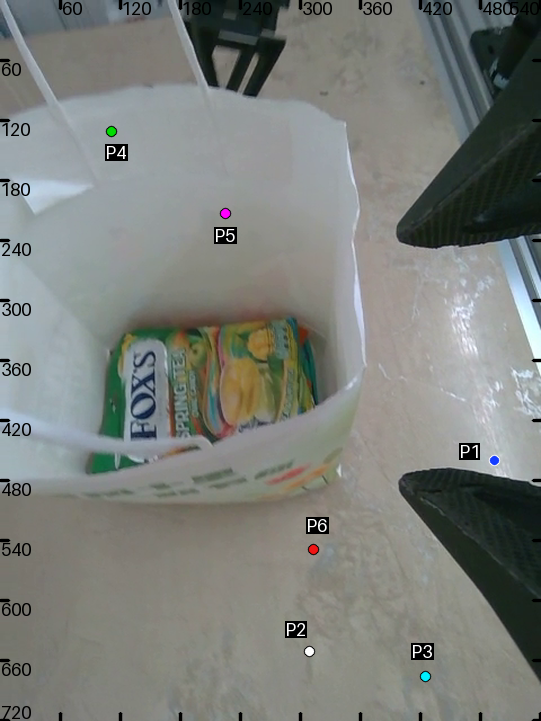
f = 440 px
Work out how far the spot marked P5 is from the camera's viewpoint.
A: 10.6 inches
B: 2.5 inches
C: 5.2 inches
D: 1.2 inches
A
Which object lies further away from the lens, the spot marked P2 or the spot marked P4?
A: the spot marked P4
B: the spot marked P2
B
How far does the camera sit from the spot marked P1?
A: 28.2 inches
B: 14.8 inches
B
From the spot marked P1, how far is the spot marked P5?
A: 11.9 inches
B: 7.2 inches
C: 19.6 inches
A
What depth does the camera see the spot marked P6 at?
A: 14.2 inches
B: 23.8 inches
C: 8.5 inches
A
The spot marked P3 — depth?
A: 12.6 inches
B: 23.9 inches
A
